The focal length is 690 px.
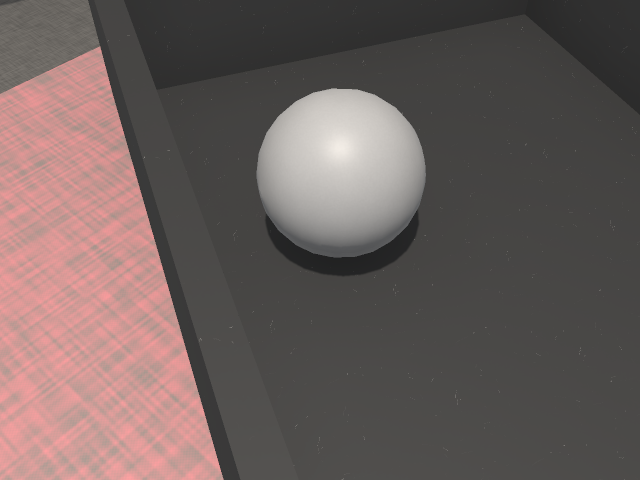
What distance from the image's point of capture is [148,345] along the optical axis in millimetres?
263

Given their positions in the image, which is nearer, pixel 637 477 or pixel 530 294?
pixel 637 477

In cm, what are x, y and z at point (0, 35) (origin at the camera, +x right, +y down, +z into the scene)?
(-84.2, -53.9, 182.0)

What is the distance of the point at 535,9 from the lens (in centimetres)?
41.6

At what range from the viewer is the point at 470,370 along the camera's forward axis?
9.90 inches

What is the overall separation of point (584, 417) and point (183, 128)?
8.96 inches

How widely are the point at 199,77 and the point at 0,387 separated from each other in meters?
0.196

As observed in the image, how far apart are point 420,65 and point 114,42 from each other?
236mm

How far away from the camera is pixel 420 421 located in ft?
0.779

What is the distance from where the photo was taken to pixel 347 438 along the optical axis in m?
0.233

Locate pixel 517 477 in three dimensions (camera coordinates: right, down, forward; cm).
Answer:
(6.4, 7.7, 22.4)

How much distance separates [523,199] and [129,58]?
197 millimetres

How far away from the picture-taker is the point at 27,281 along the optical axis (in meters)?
0.284

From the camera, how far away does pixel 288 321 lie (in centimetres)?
26.7

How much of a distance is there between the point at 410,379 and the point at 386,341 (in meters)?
0.018

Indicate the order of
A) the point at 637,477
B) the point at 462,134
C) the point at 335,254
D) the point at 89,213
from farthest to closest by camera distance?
the point at 462,134 → the point at 89,213 → the point at 335,254 → the point at 637,477

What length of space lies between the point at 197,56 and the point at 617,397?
260mm

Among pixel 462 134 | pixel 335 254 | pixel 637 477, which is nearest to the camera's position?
pixel 637 477

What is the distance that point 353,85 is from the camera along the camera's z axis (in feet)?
1.230

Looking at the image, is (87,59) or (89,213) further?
(87,59)

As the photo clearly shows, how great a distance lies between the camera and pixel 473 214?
30.7 cm

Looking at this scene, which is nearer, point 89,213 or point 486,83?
point 89,213

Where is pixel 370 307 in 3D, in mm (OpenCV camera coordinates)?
(20, 26, 271)
